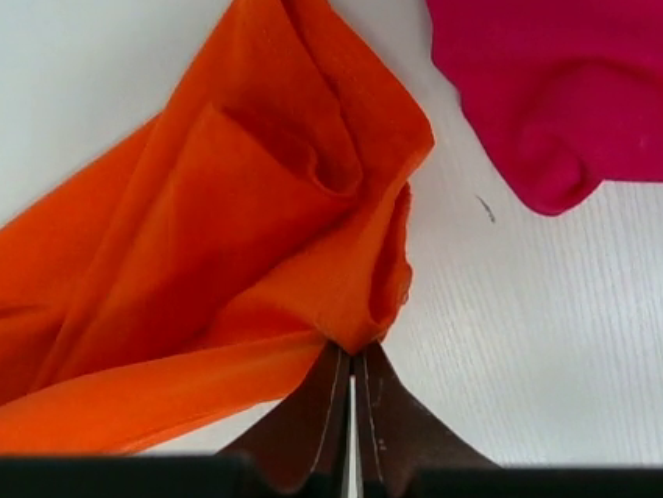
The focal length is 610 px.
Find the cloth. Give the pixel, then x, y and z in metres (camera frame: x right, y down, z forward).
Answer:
(347, 316), at (0.004, 0.015, 0.137)

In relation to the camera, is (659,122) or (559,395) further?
(559,395)

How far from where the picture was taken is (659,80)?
0.216 m

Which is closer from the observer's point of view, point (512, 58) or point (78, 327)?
point (512, 58)

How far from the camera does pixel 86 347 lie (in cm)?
29.6

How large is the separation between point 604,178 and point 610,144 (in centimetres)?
1.4

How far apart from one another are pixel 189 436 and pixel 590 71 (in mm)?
265

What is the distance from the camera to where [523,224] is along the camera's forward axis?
26.0 centimetres

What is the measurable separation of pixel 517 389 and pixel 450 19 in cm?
16.9

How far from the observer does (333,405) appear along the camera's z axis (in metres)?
0.098

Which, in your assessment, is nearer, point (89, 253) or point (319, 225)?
point (319, 225)

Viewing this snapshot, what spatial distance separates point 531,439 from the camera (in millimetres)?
292

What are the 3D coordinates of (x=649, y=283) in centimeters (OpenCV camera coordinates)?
(13.8, 1.5, 25.7)

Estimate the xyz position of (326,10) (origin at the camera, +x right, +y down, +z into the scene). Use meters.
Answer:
(-0.002, -0.093, 0.241)

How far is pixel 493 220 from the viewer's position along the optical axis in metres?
0.263

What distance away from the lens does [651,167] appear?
0.221m

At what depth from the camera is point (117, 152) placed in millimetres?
284

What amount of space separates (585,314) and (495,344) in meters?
0.043
